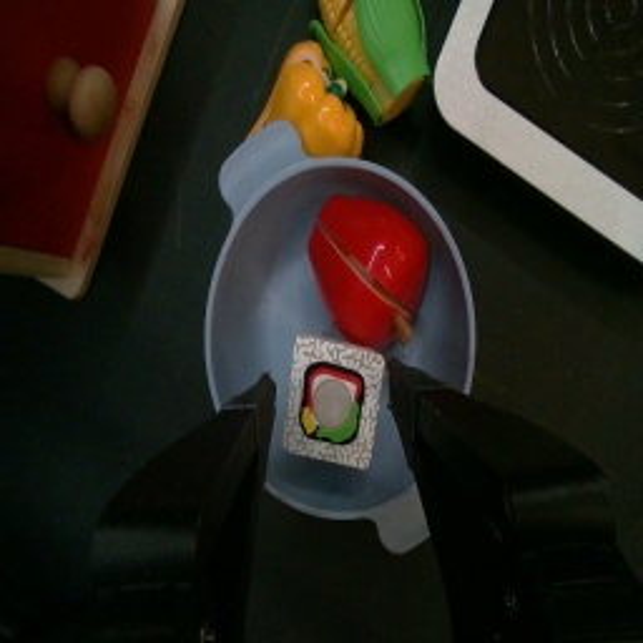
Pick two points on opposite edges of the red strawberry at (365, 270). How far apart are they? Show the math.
Physical size: about 5.4 cm
Opposite edges: (311, 250), (424, 292)
Size in the image = sqrt((424 - 311)^2 + (292 - 250)^2) = 121 px
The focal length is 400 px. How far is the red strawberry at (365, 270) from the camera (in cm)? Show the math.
Depth = focal length * physical size / size in the image = 400 * 5.4 / 121 = 17.9 cm
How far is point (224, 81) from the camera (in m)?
0.214
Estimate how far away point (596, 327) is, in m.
0.218
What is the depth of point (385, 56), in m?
0.180
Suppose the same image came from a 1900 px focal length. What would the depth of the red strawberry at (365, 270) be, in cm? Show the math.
Depth = focal length * physical size / size in the image = 1900 * 5.4 / 121 = 84.8 cm
